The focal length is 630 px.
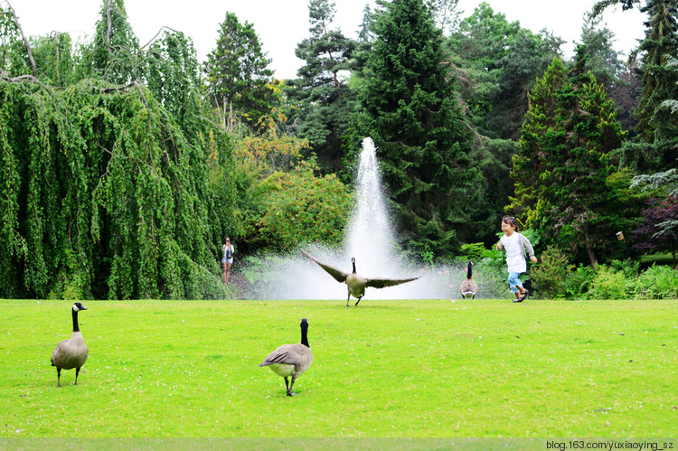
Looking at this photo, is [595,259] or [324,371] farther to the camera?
[595,259]

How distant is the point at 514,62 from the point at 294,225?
2991 cm

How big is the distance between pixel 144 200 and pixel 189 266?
210 centimetres

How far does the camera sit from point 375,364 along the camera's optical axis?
7.57 m

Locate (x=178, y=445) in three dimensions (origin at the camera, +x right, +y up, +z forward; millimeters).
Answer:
(-1308, -1791, 5109)

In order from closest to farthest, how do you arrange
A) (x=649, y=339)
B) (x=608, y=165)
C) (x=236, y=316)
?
(x=649, y=339) < (x=236, y=316) < (x=608, y=165)

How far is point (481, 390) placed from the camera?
6.40 m

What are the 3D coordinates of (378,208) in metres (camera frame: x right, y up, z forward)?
(1.95, 0.85, 31.03)

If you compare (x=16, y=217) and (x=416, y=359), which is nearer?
(x=416, y=359)

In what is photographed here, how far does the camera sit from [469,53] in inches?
2030

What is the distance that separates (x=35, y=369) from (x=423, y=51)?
28541 millimetres

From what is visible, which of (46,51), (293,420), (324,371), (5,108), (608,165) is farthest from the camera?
(608,165)

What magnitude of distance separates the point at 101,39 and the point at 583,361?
52.4 ft

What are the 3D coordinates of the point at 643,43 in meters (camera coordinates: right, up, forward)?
(13.01, 7.77, 26.80)

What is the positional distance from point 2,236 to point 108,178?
8.78ft

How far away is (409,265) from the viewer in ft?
97.4

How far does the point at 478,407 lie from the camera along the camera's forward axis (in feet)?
19.4

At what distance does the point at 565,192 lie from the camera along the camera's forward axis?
982 inches

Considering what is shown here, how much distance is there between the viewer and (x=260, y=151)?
41125 millimetres

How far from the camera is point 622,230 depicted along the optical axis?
2488cm

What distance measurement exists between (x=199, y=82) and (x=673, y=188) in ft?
56.4

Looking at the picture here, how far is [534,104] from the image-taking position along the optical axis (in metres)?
44.2

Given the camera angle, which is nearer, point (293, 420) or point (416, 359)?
point (293, 420)
